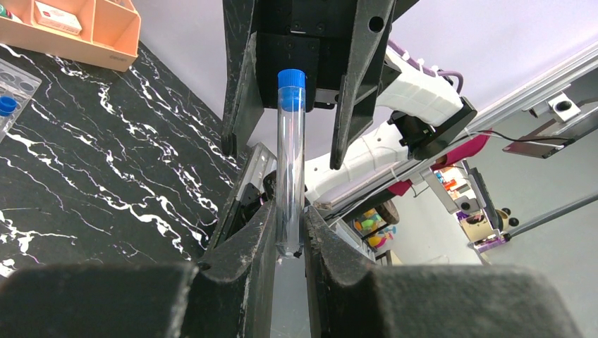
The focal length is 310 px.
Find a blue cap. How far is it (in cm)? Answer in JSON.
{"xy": [291, 77], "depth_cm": 13.9}
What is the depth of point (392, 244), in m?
2.889
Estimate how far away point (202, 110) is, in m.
0.717
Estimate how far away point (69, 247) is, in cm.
33.6
